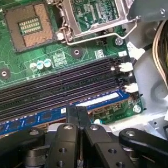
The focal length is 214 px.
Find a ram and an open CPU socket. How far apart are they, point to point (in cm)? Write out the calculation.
Ram: at (50, 117), depth ≈ 19.0 cm
Open CPU socket: at (29, 27), depth ≈ 20.7 cm
Offset across the image ≈ 8.6 cm
Depth offset = 20.7 − 19.0 = 1.7 cm
Distance = √(offset across the image² + depth offset²) = √(8.6² + 1.7²) = 8.8 cm
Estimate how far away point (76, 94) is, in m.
0.210
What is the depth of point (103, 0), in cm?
20.7
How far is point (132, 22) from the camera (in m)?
0.185
